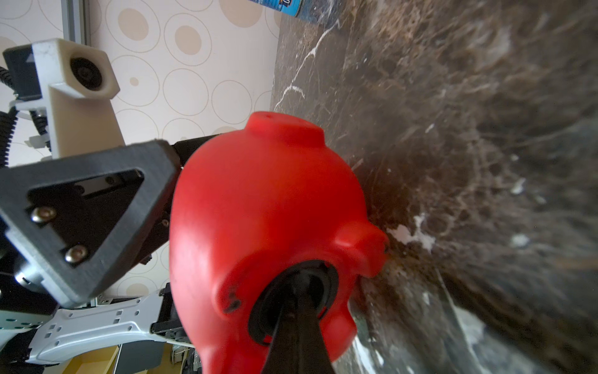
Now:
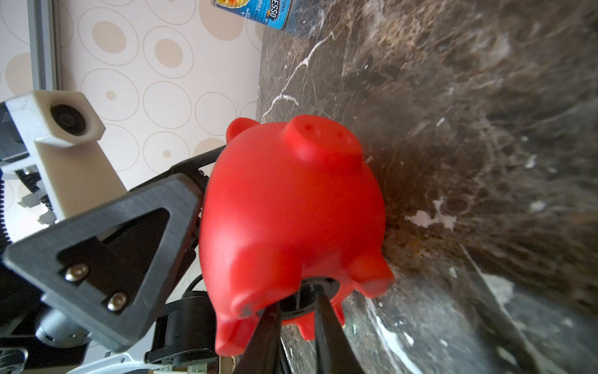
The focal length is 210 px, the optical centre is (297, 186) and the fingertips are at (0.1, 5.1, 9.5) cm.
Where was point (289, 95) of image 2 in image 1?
[297, 87]
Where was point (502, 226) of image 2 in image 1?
[480, 256]
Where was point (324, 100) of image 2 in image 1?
[325, 94]
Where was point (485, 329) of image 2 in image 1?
[450, 366]
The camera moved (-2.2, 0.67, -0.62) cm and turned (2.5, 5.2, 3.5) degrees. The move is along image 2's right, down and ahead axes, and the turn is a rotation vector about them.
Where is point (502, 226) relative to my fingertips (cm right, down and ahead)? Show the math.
In image 1: (480, 256)
Lens distortion: small
Without the rotation = (480, 256) rotated by (-2.5, -5.2, -3.5) degrees = (455, 251)
Shift in x = 455 - 502 = -47 px
Pixels from centre = 455 - 297 = 158 px
Depth = (focal length × move right - pixels from centre × move ahead) / shift = (210 × (-2.2) - 158 × (-0.62)) / (-47) = (-462 - (-97.96)) / (-47) = -364.04 / (-47) = 7.7 cm
Right of the camera = (x - centre x) × depth / focal length = (502 - 297) × 7.7 / 210 = 7.5 cm
Down from the camera = (y - centre y) × depth / focal length = (226 - 186) × 7.7 / 210 = 1.5 cm
From the fingertips = (right, down, depth) - fingertips = (7.5, 1.5, 7.7) - (0.1, 5.1, 9.5) = (7.4, -3.6, -1.8) cm
Between the fingers? no
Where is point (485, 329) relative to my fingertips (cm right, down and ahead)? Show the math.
In image 1: (450, 366)
Lens distortion: small
Without the rotation = (450, 366) rotated by (-2.5, -5.2, -3.5) degrees = (438, 361)
Shift in x = 438 - 485 = -47 px
Pixels from centre = 438 - 297 = 141 px
Depth = (focal length × move right - pixels from centre × move ahead) / shift = (210 × (-2.2) - 141 × (-0.62)) / (-47) = (-462 - (-87.42)) / (-47) = -374.58 / (-47) = 8.0 cm
Right of the camera ≈ 7.2 cm
Down from the camera ≈ 5.1 cm
From the fingertips = (right, down, depth) - fingertips = (7.2, 5.1, 8.0) - (0.1, 5.1, 9.5) = (7.1, 0.0, -1.5) cm
Between the fingers? no
